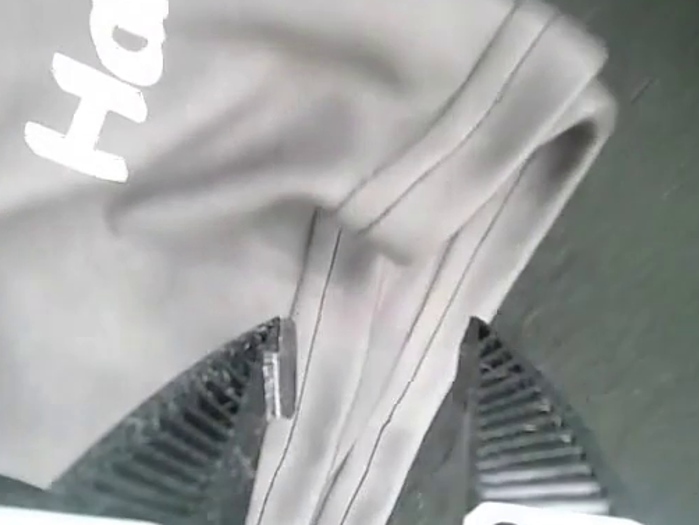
Work out how far the point at [91, 96] is from the point at [671, 52]. Measure in m. Leave out the unit. Answer: 0.164
Work out how far the point at [131, 513] is from the point at [631, 208]. Measure in m. Leave out the unit. Answer: 0.167
Work out how far the point at [134, 190] is from the point at [659, 198]. Measure in m. Leave out the unit. Answer: 0.153
Find which of the point at [91, 96] and the point at [671, 52] lies farther from the camera. Answer: point at [671, 52]
How far is the point at [131, 513] from me, looking through this camera (m)? Leave out the unit. Answer: 0.083
